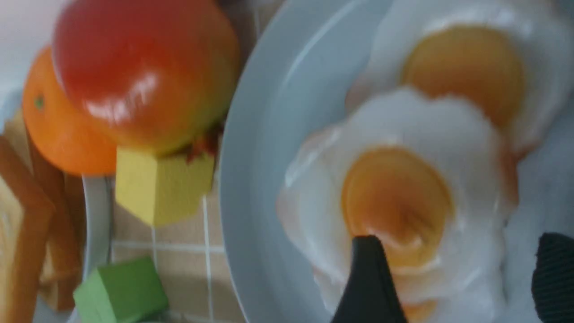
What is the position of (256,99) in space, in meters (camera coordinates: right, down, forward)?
(-0.017, -0.031, 0.183)

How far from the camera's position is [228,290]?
0.223m

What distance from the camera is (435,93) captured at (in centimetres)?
14.0

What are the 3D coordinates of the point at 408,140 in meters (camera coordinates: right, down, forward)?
(0.038, -0.010, 0.138)

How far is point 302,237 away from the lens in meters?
0.166

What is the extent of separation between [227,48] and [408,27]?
79mm

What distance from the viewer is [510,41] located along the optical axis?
0.127 metres

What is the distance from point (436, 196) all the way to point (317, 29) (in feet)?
0.275

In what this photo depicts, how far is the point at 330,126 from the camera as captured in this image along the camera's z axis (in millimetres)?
173

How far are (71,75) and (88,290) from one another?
0.452 feet

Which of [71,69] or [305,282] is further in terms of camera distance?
[305,282]

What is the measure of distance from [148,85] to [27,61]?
7.26 inches

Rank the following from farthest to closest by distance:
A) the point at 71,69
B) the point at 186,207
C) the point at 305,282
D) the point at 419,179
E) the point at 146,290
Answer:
the point at 146,290 → the point at 186,207 → the point at 305,282 → the point at 71,69 → the point at 419,179

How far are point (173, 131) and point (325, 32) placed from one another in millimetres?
76

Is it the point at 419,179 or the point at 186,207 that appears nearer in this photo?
the point at 419,179

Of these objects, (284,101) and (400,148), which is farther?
(284,101)

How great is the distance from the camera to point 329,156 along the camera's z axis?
0.509 ft

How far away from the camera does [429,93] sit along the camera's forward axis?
5.54 inches

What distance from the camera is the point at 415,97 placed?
0.459 feet

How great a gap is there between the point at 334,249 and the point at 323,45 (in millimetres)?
83

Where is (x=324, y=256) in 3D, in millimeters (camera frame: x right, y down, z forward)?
(12, 35, 160)

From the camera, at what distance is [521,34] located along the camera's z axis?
125 millimetres

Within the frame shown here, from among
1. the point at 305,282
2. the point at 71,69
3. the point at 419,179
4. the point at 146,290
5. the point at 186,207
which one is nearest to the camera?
the point at 419,179
